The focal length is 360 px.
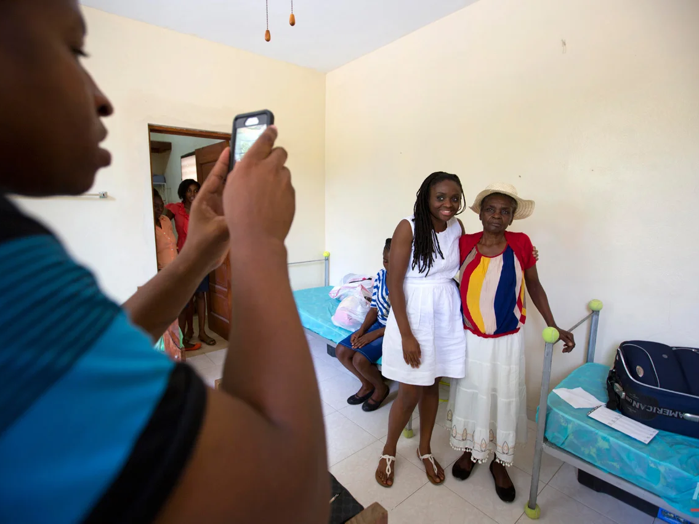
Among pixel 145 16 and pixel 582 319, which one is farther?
pixel 145 16

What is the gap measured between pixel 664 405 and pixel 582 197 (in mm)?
1200

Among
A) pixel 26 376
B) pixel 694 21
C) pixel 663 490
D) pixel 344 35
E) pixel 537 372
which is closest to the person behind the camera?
pixel 26 376

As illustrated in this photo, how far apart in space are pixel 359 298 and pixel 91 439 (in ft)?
9.08

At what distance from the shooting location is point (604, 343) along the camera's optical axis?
86.5 inches

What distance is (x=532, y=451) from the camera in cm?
224

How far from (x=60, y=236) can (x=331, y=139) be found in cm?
404

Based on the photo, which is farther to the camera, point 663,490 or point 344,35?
point 344,35

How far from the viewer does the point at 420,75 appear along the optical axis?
9.94 ft

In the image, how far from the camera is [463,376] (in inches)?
75.8

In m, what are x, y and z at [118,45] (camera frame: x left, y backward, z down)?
(1.82, -2.85, -1.70)

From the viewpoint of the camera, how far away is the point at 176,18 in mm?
2878

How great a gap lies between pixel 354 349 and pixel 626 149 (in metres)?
2.03

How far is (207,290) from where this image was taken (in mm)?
4113

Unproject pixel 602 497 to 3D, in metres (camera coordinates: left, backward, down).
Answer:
(-1.30, -1.87, 1.21)

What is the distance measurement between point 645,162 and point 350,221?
2493 mm

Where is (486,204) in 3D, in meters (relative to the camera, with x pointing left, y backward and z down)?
(-0.72, -1.90, -0.30)

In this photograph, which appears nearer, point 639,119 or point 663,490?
point 663,490

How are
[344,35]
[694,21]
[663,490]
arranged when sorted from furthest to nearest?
[344,35] > [694,21] > [663,490]

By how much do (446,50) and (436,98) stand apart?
35 centimetres

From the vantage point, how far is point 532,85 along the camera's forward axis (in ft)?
7.77

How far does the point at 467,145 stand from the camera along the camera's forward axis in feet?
9.01

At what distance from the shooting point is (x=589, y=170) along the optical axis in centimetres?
217
